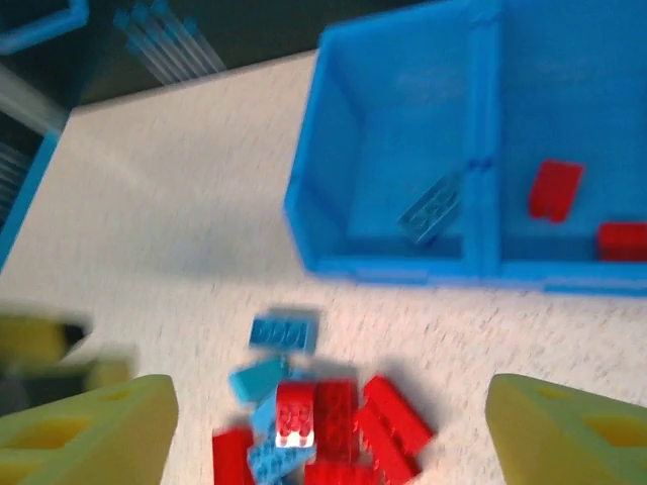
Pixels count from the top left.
In 3D, how far are the fingertips from the red lego at (556, 186)? Roughly is fine.
310 millimetres

What lateral and vertical jog brings the TCP onto the line toward the blue bin at (481, 90)? Roughly is fine.
right 116 millimetres; up 47 millimetres

How far forward of the tool tip is the blue bin at (481, 90), along the tool axis? Roughly is fine.
251 millimetres

